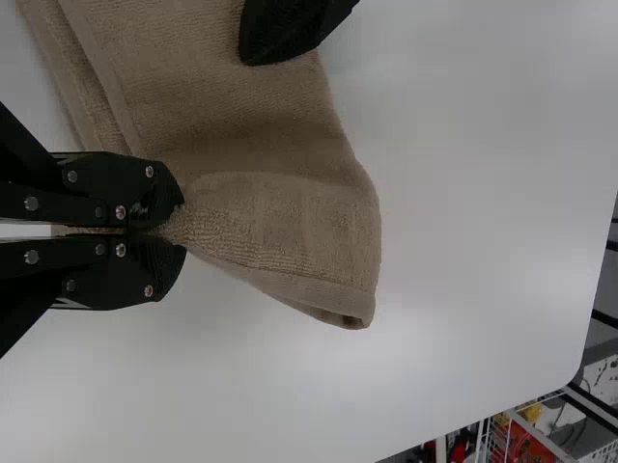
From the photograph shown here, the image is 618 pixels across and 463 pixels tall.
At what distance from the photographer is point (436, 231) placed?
1.317 feet

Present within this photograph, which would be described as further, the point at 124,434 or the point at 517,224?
the point at 517,224

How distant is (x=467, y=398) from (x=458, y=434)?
1.37 m

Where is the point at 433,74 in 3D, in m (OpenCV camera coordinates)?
(0.111, -0.144, 0.352)

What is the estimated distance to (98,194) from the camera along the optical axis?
5.08 inches

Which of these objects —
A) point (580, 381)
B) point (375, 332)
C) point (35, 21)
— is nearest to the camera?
point (35, 21)

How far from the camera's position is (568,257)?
49.9 centimetres

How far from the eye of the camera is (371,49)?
323 millimetres

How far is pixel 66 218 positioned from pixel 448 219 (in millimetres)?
360

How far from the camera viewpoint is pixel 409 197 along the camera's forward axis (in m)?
0.38

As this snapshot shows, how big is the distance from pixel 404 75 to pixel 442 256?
19.2cm

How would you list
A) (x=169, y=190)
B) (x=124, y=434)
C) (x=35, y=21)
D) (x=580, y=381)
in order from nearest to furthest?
(x=169, y=190)
(x=35, y=21)
(x=124, y=434)
(x=580, y=381)

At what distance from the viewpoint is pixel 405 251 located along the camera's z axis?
15.43 inches

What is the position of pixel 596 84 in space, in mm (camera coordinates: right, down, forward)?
(327, -168, 435)

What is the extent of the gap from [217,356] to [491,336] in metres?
0.34

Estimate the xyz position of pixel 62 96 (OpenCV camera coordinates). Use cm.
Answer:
(-16.3, -8.6, 24.5)

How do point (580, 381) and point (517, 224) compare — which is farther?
point (580, 381)

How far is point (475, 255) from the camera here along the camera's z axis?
0.43 meters

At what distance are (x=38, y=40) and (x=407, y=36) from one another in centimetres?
27.8

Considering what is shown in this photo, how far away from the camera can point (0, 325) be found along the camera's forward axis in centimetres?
10.3

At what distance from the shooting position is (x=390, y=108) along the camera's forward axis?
34.4 centimetres

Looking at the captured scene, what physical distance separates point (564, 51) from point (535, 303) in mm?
304
